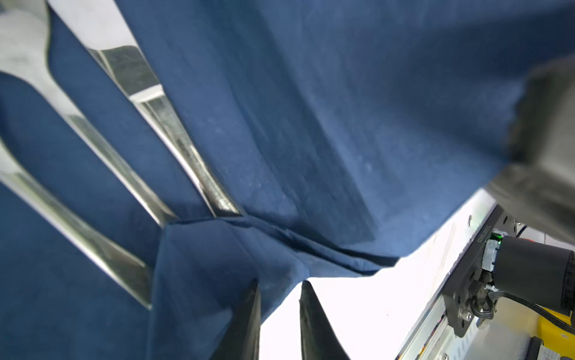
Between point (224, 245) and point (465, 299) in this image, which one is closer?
point (224, 245)

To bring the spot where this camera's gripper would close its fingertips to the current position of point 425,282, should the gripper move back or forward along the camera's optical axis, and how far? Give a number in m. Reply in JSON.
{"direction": "forward", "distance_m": 0.101}

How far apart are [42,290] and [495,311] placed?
15.58 inches

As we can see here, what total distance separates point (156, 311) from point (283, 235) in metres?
0.059

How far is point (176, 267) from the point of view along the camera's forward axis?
0.267 feet

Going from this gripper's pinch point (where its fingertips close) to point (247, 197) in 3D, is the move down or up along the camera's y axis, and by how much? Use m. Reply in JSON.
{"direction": "up", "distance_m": 0.042}

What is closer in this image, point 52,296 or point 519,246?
point 52,296

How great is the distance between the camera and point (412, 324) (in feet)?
0.611

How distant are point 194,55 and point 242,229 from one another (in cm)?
6.9

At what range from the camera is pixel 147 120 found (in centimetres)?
7.5

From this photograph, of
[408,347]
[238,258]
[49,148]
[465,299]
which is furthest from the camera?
[465,299]

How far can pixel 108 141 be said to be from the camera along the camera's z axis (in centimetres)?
7.0

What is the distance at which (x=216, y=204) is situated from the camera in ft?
0.294

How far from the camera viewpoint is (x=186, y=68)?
0.077 metres

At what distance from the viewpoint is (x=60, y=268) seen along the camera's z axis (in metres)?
0.067

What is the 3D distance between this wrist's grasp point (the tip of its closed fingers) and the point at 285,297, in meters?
0.017

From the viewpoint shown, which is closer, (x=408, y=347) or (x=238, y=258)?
(x=238, y=258)

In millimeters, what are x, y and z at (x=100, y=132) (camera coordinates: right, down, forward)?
(-62, -14, 69)

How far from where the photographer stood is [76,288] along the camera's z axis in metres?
0.069

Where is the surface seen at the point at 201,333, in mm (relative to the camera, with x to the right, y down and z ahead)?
(-34, 62, 86)

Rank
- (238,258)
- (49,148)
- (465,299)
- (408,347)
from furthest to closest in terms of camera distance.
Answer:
(465,299)
(408,347)
(238,258)
(49,148)

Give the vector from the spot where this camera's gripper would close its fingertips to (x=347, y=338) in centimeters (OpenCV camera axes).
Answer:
(4.7, 5.5, 4.8)

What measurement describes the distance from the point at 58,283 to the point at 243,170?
7.2 cm

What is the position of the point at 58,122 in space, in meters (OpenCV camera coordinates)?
(-0.071, -0.016, 0.064)

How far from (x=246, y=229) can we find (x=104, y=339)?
0.203 feet

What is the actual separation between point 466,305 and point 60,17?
1.189 ft

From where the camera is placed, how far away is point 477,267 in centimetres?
23.7
